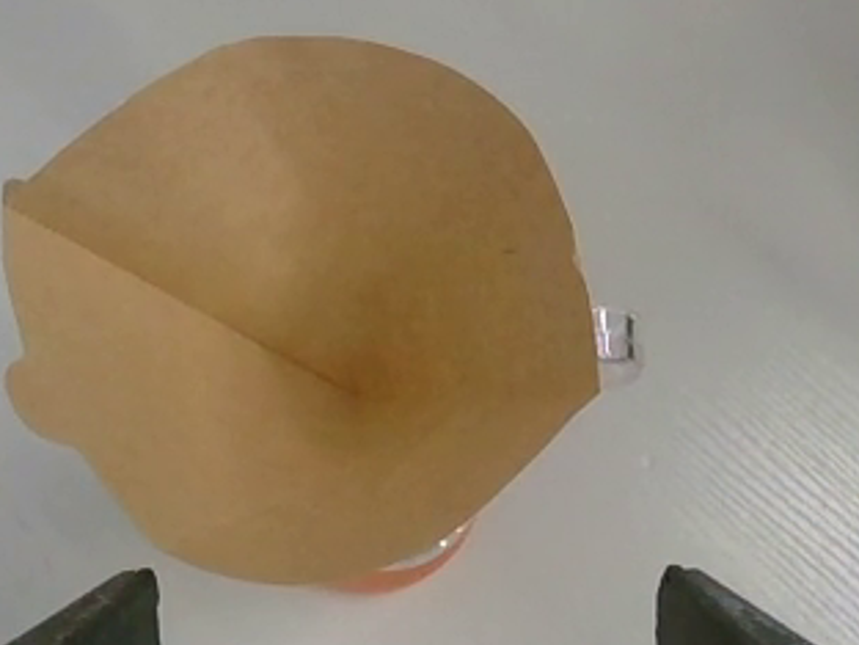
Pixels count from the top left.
- How wide is the brown coffee filter, so I know how far to open the claw?
- Somewhere near 10.5 cm.
